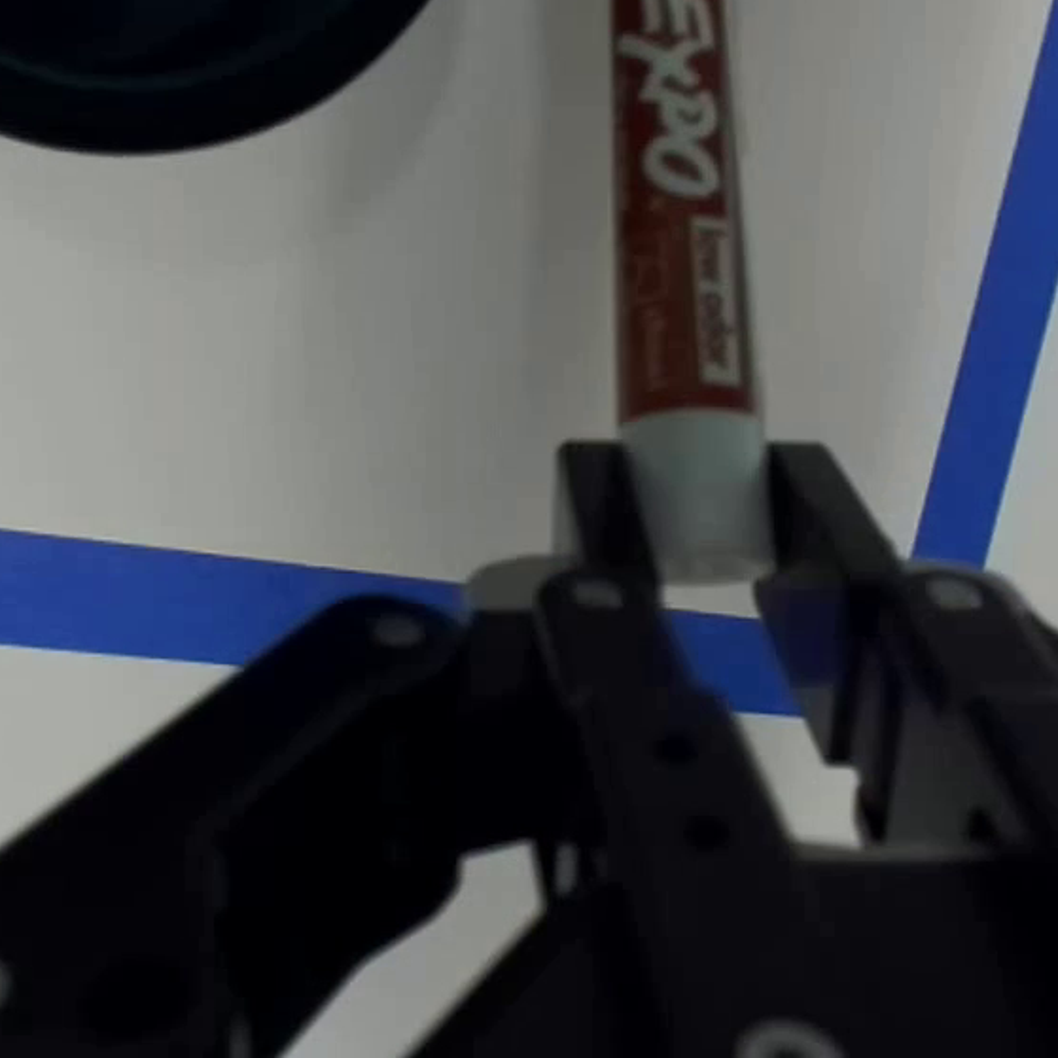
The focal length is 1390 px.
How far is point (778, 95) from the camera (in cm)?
31.2
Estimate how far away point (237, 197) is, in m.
0.274
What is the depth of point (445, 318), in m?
0.295
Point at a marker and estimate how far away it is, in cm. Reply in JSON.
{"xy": [691, 402], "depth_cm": 16.8}
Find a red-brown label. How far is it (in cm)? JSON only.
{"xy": [674, 152], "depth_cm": 18.3}
